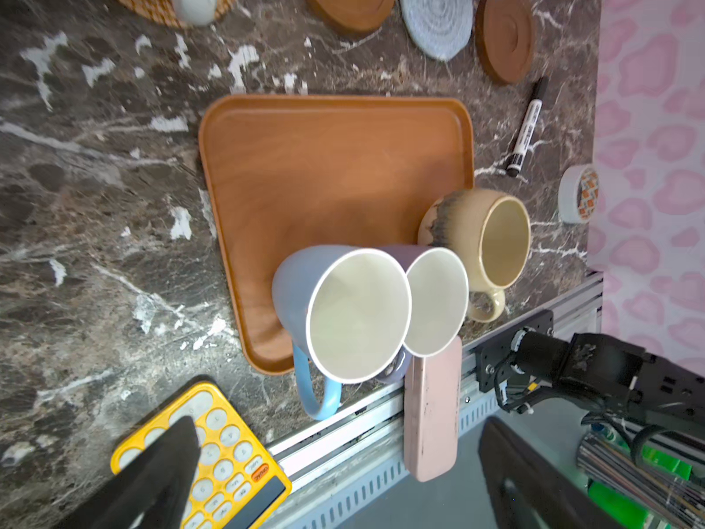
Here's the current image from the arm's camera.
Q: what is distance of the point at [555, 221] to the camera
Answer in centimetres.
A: Approximately 52.7 centimetres
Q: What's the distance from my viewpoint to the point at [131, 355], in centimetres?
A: Approximately 21.3 centimetres
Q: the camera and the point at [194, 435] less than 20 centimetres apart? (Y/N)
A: Y
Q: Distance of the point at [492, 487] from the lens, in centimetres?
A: Approximately 9.3 centimetres
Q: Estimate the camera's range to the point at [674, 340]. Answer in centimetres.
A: Approximately 59.3 centimetres
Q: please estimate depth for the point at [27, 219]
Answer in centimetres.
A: Approximately 17.5 centimetres
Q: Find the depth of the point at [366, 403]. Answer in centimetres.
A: Approximately 34.3 centimetres
